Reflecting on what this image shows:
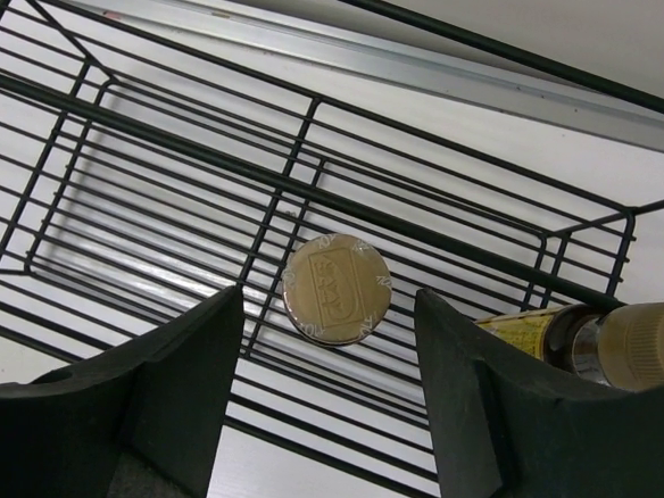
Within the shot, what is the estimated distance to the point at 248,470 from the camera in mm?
390

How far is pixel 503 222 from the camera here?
40.2cm

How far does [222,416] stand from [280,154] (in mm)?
311

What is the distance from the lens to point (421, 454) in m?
0.39

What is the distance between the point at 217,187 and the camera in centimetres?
41.3

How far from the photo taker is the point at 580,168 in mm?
408

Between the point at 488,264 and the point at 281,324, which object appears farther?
the point at 281,324

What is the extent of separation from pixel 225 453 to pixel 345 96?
0.34m

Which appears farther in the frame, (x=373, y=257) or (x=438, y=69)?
(x=438, y=69)

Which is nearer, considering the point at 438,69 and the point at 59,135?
the point at 59,135

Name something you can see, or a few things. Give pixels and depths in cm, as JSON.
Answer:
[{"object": "slim bottle", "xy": [337, 289], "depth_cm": 11.2}]

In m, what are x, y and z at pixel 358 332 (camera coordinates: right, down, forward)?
(0.007, 0.021, 0.111)

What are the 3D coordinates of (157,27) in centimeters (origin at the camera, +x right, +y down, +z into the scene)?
(-17.2, -21.8, 43.7)

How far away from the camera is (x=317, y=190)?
16.3cm

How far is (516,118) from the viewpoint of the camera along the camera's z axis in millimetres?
415

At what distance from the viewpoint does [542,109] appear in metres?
0.43

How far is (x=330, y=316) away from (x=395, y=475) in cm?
33.3
